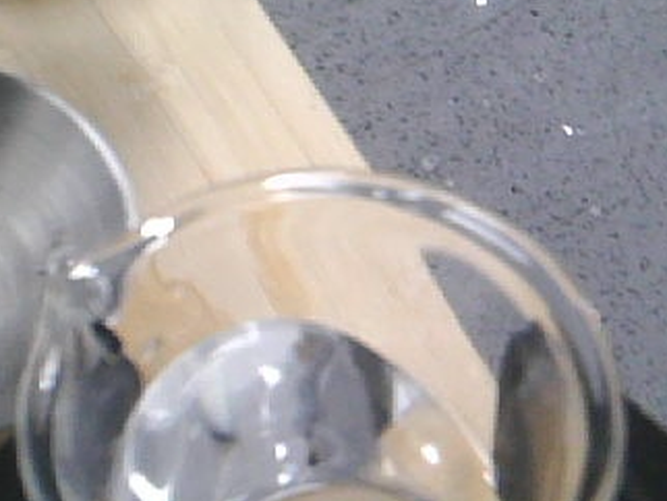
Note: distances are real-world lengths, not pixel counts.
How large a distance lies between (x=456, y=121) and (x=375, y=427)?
0.24 metres

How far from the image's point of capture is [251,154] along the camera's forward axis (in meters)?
0.29

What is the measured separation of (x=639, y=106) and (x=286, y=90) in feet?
0.52

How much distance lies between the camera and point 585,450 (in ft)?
0.30

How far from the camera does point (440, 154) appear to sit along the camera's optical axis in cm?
34.0

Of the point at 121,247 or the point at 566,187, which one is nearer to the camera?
the point at 121,247

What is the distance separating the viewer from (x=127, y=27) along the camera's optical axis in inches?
11.13

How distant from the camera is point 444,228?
101 mm

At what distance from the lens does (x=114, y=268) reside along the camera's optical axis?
0.10 m

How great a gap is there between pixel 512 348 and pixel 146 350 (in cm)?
3.8

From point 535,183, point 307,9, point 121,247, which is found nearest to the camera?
point 121,247

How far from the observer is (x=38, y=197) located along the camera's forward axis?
0.451 feet

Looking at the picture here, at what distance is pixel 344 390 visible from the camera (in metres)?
0.12

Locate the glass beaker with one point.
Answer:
(328, 437)

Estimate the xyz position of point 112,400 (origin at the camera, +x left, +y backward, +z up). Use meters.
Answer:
(0.022, -0.104, -0.015)

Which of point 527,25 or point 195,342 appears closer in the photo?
point 195,342

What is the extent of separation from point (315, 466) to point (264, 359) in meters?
0.02

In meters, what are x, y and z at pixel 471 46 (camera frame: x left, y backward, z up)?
(-0.050, -0.361, 0.073)
